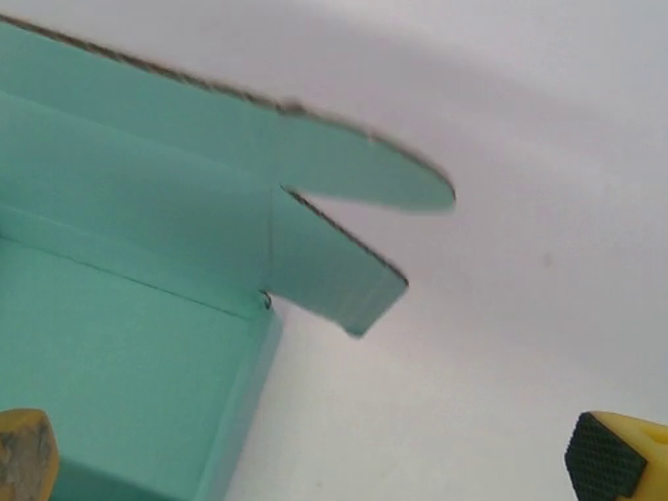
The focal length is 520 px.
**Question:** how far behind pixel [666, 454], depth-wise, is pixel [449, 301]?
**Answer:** Roughly 17.3 cm

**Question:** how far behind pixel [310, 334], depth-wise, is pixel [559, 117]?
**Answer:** Roughly 3.9 cm

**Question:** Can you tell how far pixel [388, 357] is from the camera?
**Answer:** Roughly 24.1 cm

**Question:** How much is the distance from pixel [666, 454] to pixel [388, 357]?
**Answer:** Roughly 16.7 cm

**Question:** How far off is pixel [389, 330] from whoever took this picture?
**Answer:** Roughly 24.4 cm

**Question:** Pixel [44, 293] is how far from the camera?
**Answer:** Roughly 23.5 cm

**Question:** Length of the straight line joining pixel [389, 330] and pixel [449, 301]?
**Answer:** Roughly 3.2 cm

